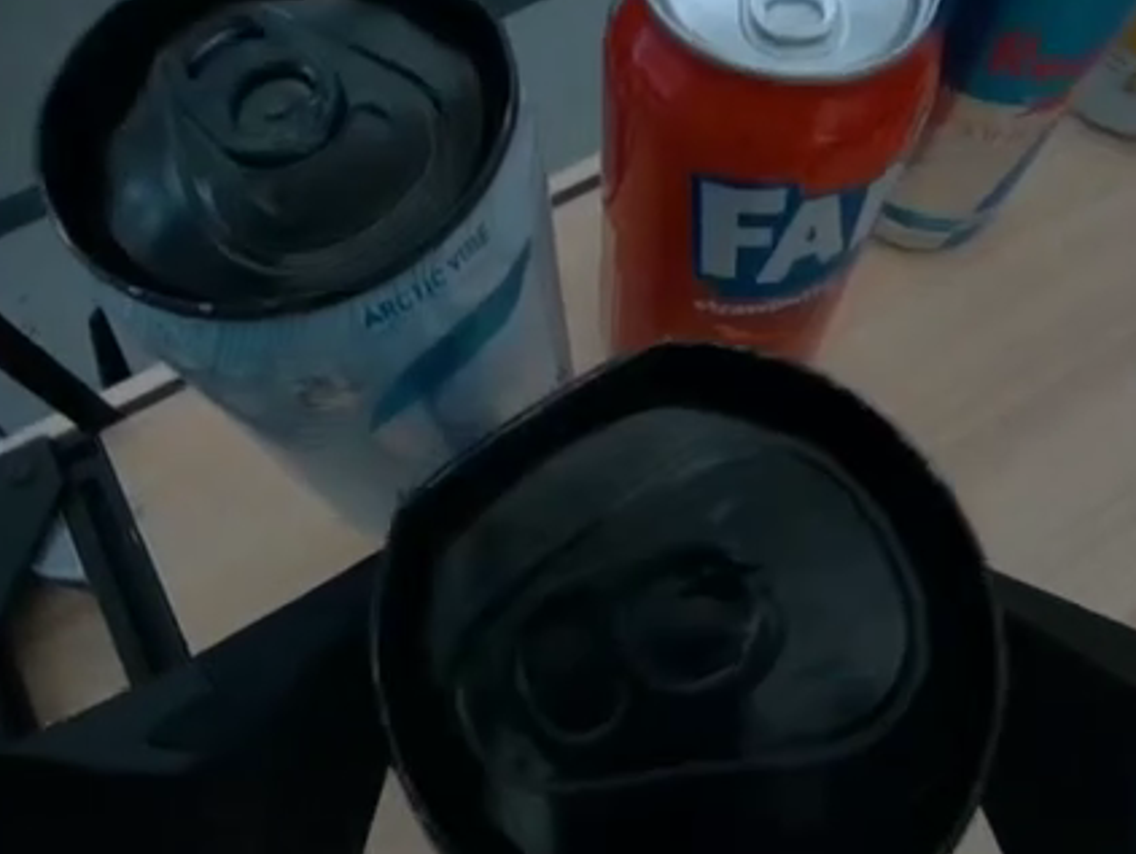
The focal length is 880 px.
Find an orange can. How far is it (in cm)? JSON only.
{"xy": [771, 49], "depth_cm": 14.8}
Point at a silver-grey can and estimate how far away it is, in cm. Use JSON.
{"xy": [292, 171], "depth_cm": 9.6}
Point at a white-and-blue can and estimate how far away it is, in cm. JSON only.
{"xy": [1045, 6], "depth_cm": 19.0}
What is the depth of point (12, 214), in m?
1.37
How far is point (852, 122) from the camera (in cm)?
15.2
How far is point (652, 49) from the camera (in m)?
0.15
